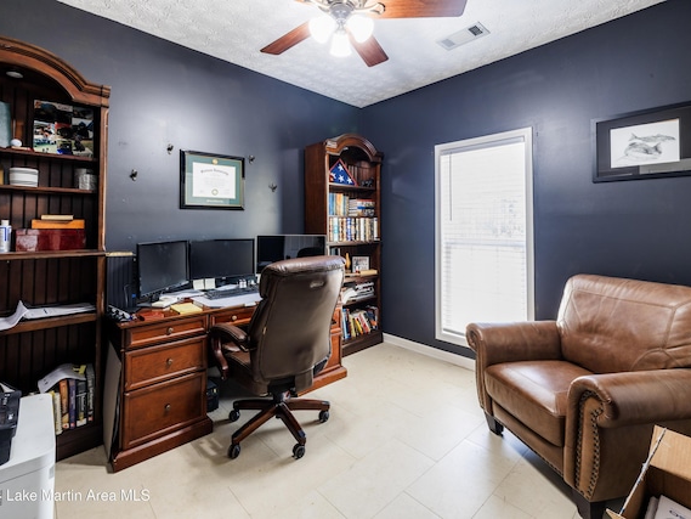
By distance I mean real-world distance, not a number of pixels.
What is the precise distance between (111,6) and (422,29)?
2.04 metres

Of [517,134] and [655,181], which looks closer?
[655,181]

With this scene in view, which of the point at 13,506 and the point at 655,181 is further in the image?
the point at 655,181

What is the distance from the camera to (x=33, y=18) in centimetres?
206

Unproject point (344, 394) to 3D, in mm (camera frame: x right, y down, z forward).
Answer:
(-12, 1045, 2685)

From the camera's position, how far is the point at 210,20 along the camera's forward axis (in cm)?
234

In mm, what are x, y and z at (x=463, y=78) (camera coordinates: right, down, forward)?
(1077, -1657, 3180)

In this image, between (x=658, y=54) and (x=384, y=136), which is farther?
(x=384, y=136)

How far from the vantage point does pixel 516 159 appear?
2.88 metres

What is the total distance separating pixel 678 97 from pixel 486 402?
223cm

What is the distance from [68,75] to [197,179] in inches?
39.2

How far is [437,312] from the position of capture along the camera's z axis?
11.2 ft

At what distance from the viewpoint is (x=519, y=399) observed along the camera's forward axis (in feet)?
5.90

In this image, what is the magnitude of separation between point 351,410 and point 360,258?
5.64 ft

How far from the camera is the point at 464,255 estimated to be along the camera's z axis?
326 cm

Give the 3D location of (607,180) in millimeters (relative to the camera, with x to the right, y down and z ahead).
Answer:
(1812, -545, 2397)

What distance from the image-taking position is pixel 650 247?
2.27m

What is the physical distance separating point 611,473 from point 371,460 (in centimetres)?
110

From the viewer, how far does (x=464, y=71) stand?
314cm

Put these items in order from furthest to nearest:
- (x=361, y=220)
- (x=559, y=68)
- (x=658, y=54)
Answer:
1. (x=361, y=220)
2. (x=559, y=68)
3. (x=658, y=54)

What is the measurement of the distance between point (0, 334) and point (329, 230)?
2.33m

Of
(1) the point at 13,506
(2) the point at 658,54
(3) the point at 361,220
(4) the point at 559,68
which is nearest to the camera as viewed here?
(1) the point at 13,506

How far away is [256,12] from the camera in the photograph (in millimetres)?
2261
